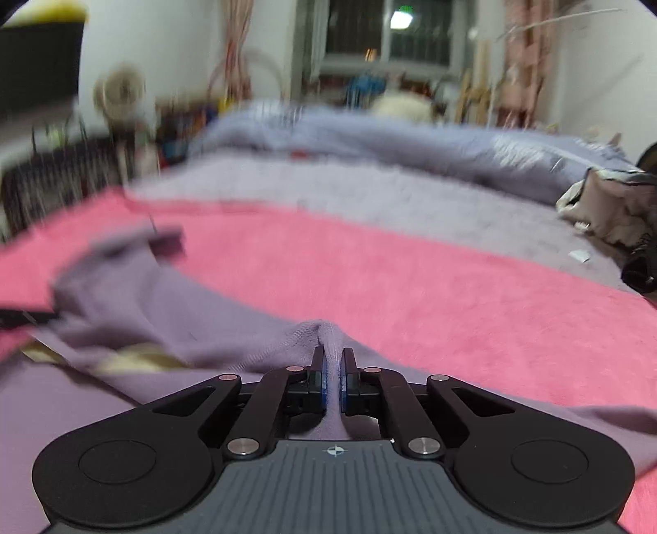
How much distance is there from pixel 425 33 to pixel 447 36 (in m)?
0.240

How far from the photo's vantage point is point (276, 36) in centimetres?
205.9

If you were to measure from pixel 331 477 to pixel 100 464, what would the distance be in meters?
0.047

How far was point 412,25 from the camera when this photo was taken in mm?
2374

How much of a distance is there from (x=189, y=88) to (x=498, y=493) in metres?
2.685

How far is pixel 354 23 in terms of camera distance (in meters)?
2.466

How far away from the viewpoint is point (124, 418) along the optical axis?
56 mm

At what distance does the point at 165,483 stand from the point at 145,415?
1.01 inches

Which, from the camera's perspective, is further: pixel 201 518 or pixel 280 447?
pixel 280 447

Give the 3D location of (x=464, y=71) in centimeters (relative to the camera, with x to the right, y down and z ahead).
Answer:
(135.2, -201.6, 244.4)

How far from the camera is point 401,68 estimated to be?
2615 mm

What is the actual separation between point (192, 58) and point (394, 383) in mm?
2713

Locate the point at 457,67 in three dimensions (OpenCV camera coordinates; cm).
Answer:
(128.9, -205.8, 245.4)

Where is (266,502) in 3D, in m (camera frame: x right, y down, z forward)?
(-0.011, 0.039, 0.039)

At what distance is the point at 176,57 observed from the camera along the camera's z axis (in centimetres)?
170.4

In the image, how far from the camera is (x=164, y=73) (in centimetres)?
166.3

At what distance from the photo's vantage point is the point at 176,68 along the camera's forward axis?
1.758 m

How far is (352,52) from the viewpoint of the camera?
2.616 meters

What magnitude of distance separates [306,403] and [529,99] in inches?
96.98
